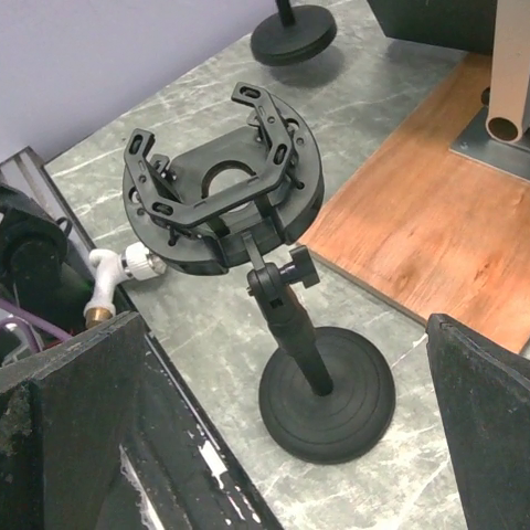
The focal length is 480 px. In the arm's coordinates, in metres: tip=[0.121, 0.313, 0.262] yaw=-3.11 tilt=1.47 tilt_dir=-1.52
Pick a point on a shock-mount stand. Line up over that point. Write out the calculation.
Shock-mount stand: at (209, 231)
Going straight down, the gripper lands at: (368, 477)
Error right in the image ≈ -0.052 m
Error up in the image ≈ 0.079 m
Image right, in the arm's axes = (cos(yaw), sin(yaw)) = (cos(-3.11), sin(-3.11)) = (-1.000, -0.032)
Image up, in the arm's axes = (-sin(yaw), cos(yaw)) = (0.032, -1.000)
Move = error right × image right + error up × image up = -0.052 × (-1.000, -0.032) + 0.079 × (0.032, -1.000) = (0.055, -0.077) m
Goal = tip + move = (0.121, 0.313) + (0.055, -0.077) = (0.176, 0.236) m
Length of the move = √(0.055² + (-0.077)²) = 0.095 m
Lined up already (within 0.02 m)? 0.095 ≥ 0.02, so no
